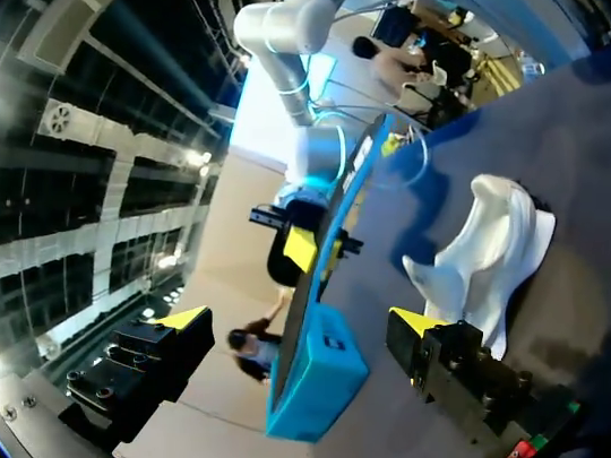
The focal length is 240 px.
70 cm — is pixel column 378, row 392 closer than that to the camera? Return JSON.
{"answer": true}

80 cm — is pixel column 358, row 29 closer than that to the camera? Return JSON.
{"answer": false}

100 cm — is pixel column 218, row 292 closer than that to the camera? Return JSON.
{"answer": false}

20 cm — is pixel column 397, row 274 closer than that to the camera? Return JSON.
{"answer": false}

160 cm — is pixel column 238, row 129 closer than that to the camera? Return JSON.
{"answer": false}

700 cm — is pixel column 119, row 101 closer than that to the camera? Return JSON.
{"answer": true}

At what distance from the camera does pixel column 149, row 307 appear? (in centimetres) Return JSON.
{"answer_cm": 538}

